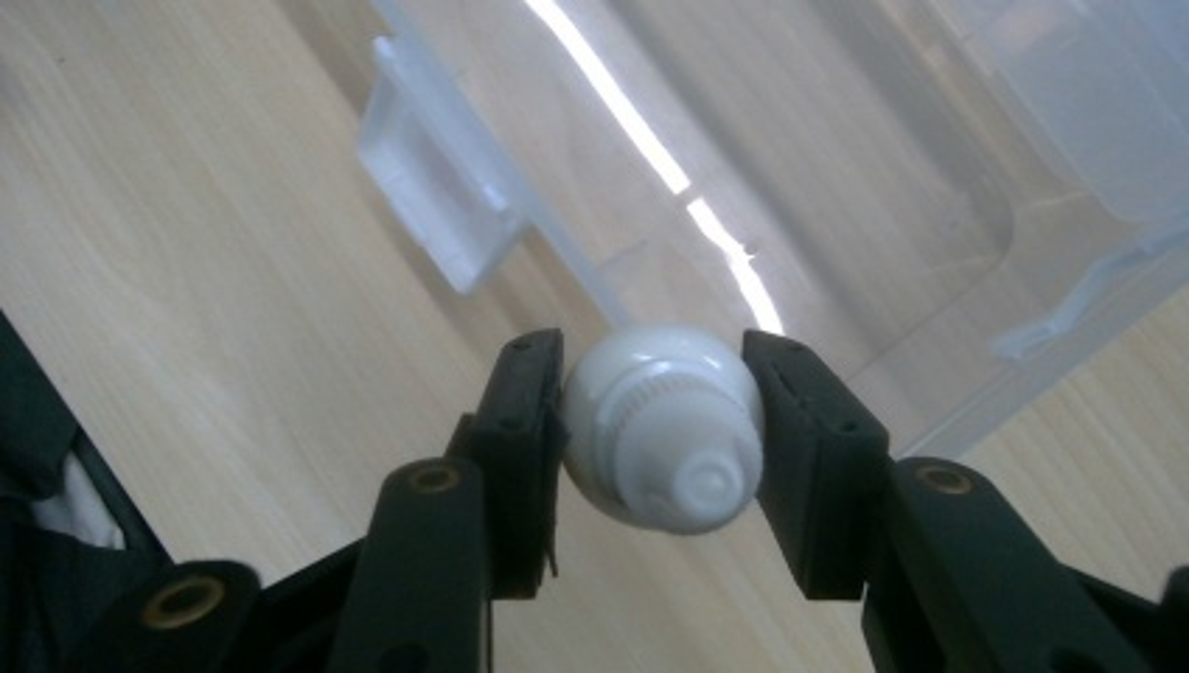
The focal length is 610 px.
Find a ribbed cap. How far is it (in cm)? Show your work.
Location: (663, 427)
Edge pixels: (604, 452), (761, 452)
Size in pixels = 761 - 604 = 157 px
Physical size: about 2.0 cm
Depth = focal length * physical size / size in pixels = 610 * 2.0 / 157 = 7.8 cm
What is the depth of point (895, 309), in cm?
27.1
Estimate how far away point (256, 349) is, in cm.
26.6
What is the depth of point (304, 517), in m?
0.264
